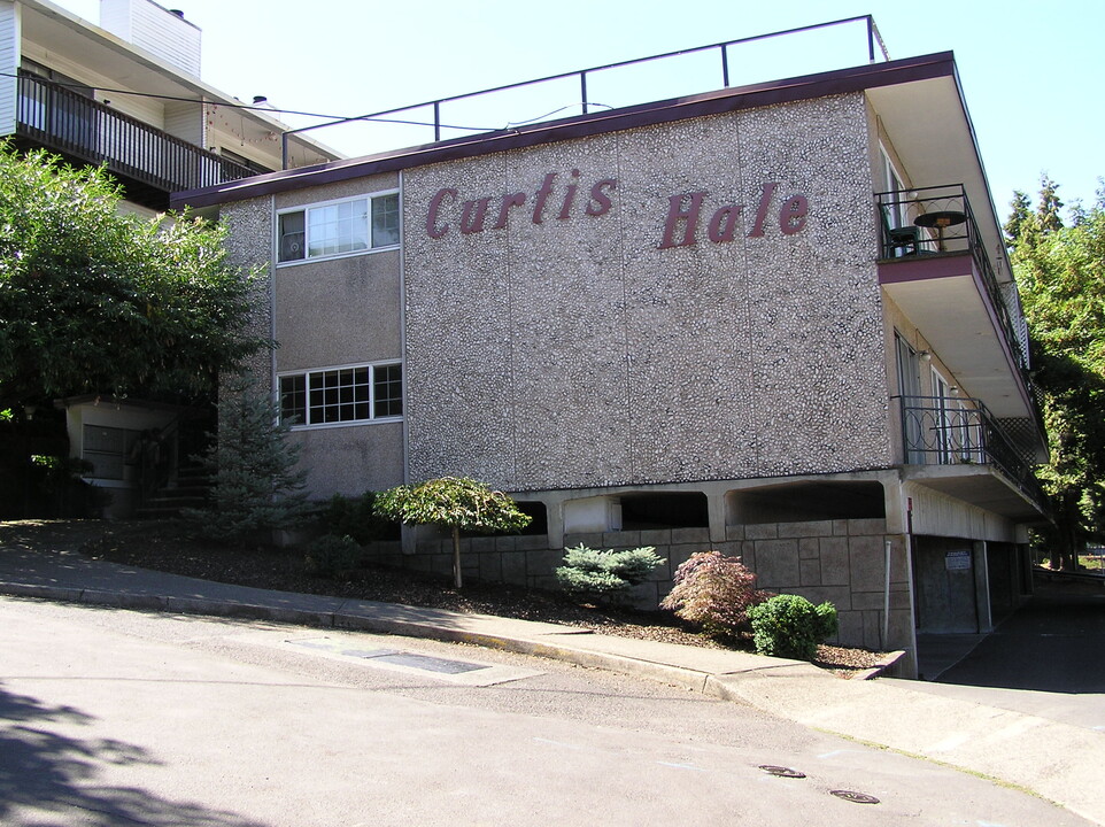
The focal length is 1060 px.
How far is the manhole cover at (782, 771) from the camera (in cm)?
727.3
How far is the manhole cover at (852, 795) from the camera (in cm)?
682.0
